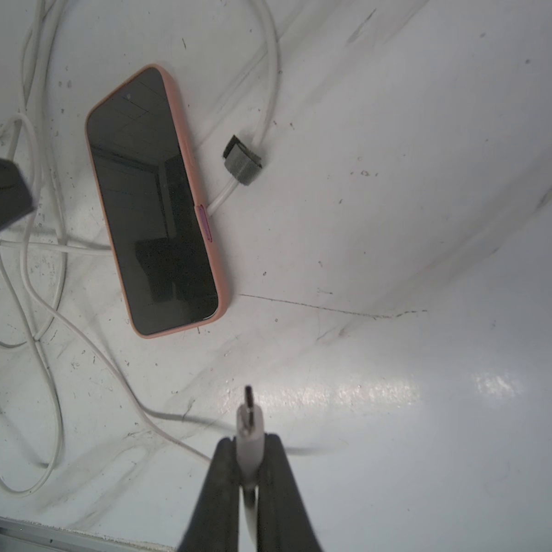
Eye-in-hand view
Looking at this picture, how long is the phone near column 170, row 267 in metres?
0.153 m
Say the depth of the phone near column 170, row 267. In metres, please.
0.199 m
